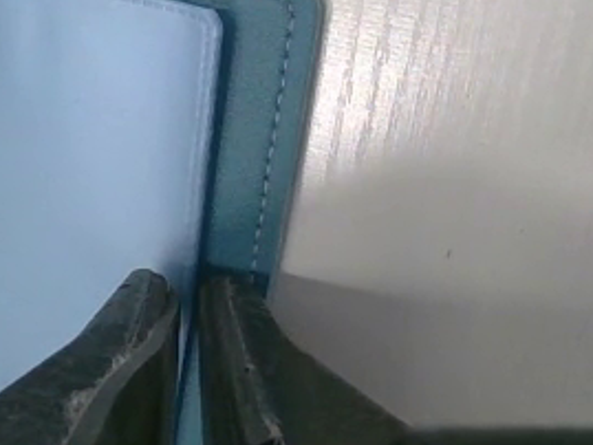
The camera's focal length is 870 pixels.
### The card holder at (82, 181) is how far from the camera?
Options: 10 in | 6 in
6 in

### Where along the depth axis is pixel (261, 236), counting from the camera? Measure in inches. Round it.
6 in.

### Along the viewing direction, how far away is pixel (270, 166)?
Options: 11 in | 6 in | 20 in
6 in

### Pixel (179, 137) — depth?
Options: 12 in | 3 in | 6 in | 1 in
6 in

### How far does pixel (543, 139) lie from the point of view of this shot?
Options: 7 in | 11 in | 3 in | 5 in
5 in

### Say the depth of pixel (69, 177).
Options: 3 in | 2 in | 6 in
6 in

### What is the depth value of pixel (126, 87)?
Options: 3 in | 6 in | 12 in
6 in

